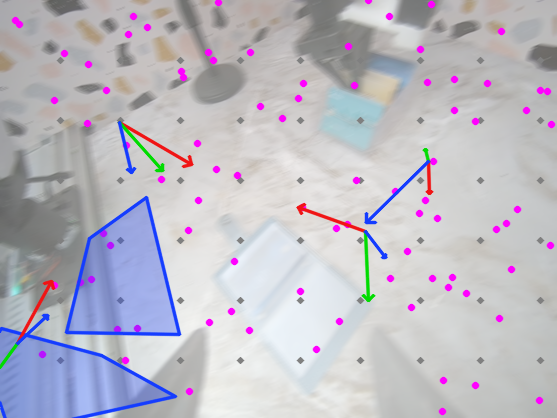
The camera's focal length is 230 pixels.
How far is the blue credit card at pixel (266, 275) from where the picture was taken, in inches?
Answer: The camera's distance to the blue credit card at pixel (266, 275) comes out to 10.8 inches.
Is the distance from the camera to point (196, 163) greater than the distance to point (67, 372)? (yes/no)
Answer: Yes
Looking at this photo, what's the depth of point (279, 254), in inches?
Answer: The range from the camera to point (279, 254) is 11.2 inches.
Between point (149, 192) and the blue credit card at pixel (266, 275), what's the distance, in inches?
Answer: In the real scene, point (149, 192) and the blue credit card at pixel (266, 275) are separated by 10.0 inches, point to point.
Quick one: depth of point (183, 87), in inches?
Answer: The distance from the camera to point (183, 87) is 21.4 inches.
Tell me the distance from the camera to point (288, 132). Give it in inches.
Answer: The distance between the lens and point (288, 132) is 15.7 inches.
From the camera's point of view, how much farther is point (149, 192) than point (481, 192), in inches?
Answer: From the viewpoint, point (149, 192) is farther than point (481, 192) by approximately 4.8 inches.
